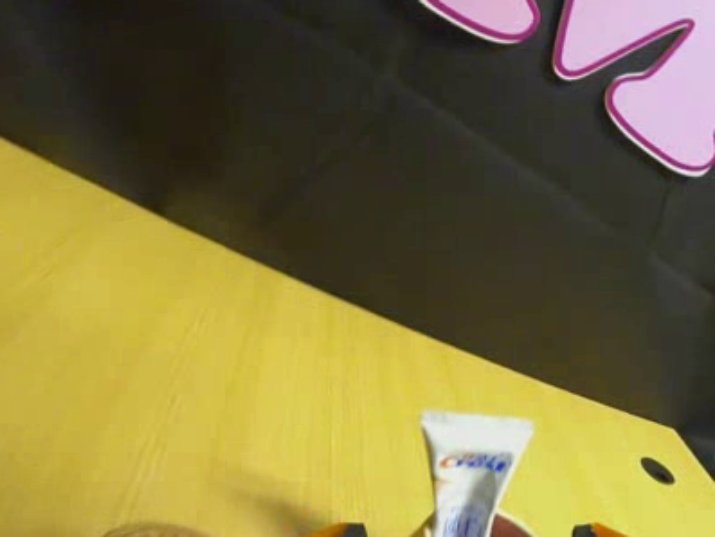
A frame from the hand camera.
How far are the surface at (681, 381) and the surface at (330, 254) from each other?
48.2 centimetres
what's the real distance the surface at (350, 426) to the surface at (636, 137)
38.0 centimetres
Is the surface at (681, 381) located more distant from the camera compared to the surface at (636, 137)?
yes
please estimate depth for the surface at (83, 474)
26.7 centimetres
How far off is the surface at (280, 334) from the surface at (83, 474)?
24.5 centimetres
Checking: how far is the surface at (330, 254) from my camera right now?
56.8 centimetres
